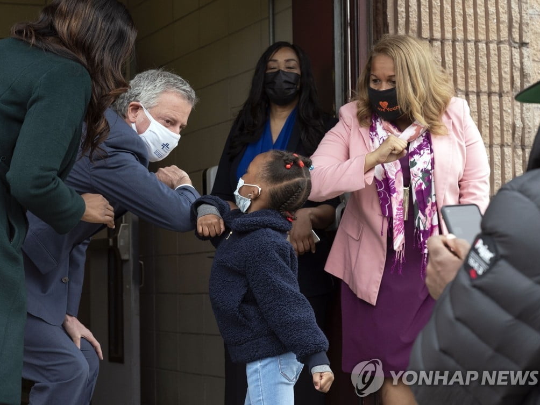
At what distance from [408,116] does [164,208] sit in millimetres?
1033

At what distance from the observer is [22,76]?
1.93m

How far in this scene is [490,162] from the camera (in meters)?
3.54

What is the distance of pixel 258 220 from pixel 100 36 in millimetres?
867

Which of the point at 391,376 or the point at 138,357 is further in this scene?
the point at 138,357

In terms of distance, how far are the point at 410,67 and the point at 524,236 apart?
1903 mm

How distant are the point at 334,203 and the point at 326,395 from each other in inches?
36.0

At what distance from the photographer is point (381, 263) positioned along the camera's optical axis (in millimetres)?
2929

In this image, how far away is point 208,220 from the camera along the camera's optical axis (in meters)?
2.77

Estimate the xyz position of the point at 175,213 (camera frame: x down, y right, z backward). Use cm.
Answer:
(4, -34, -278)

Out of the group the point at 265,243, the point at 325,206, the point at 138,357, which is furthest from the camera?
the point at 138,357

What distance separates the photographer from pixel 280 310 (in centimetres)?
256

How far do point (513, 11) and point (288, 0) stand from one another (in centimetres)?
130

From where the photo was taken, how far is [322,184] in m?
2.98

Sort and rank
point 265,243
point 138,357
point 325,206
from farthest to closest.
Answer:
point 138,357, point 325,206, point 265,243

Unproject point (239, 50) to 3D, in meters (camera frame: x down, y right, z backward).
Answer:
(-0.97, -0.20, -4.88)

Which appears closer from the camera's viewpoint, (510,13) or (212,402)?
(510,13)

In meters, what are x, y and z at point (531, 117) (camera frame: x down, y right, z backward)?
(-0.40, 1.24, -3.64)

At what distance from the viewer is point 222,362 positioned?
4914 mm

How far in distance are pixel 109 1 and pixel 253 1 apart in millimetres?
2628

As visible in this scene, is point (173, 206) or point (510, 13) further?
point (510, 13)

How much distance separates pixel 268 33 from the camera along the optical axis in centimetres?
456

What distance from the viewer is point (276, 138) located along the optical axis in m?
3.54
